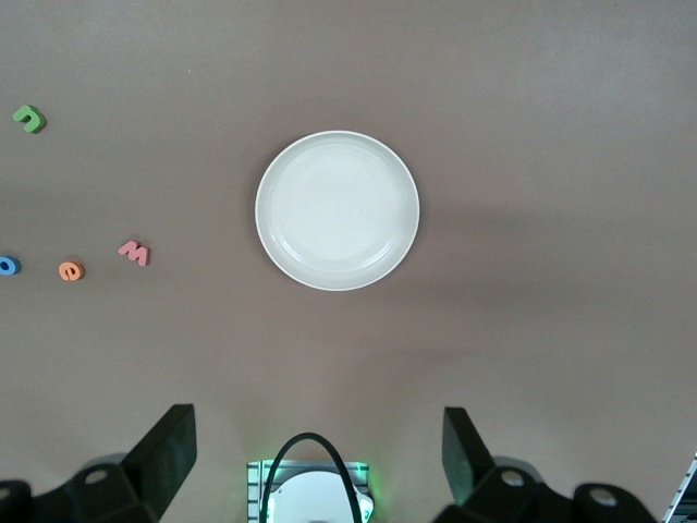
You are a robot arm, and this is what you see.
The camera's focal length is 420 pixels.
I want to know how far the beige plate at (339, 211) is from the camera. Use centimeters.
Around 52.9 cm.
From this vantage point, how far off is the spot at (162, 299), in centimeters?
Around 56.3 cm.
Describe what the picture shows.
A round white plate sits on a plain grey-brown surface with a few small colourful letter-shaped pieces to its left, and black gripper parts and a white device with a black cable show along the bottom edge.
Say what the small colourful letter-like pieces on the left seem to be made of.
Plastic or foam
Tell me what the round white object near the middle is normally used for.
It is a plate, normally used for serving or eating food.
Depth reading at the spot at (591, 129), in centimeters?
Around 51.4 cm.
